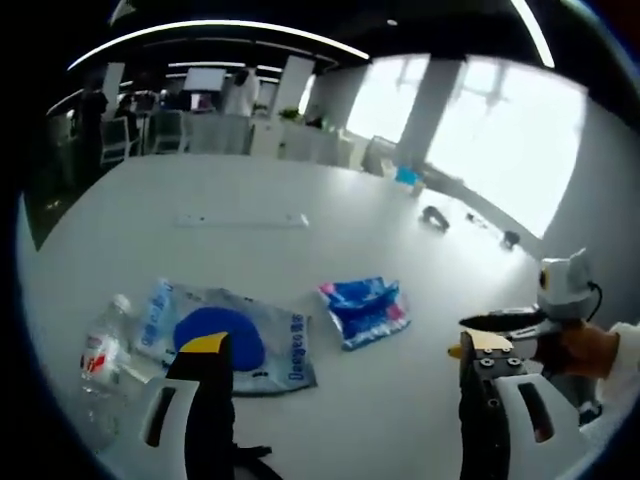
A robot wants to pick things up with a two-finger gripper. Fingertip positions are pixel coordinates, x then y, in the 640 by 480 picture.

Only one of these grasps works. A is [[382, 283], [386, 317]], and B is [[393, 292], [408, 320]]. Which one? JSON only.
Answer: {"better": "A", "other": "off_balance"}

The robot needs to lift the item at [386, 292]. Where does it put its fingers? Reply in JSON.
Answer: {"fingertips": [[353, 293], [372, 325]]}

